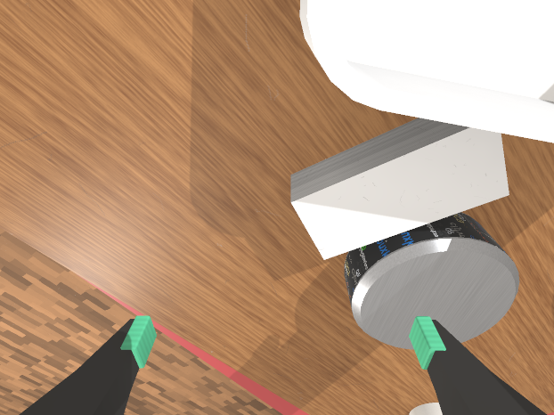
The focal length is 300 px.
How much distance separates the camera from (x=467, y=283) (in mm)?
149

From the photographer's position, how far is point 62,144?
15.4cm

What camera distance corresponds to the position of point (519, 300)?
204mm

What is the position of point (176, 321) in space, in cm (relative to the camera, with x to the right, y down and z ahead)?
(-7.6, 8.6, 22.8)

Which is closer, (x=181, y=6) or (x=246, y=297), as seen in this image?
(x=181, y=6)

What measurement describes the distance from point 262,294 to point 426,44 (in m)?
0.169

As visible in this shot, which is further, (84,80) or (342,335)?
(342,335)

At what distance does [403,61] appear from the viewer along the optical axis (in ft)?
0.411

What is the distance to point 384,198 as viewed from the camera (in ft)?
0.434

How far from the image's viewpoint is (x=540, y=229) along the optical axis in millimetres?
172

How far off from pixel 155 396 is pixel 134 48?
203.1 cm

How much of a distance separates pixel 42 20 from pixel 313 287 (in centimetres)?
19.6

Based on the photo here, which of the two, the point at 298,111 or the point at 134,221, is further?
the point at 134,221

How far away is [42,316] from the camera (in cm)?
134.2

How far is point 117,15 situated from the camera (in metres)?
0.122

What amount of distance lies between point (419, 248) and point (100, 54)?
167 millimetres

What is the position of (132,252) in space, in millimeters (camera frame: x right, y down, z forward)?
(-92, 29, 192)
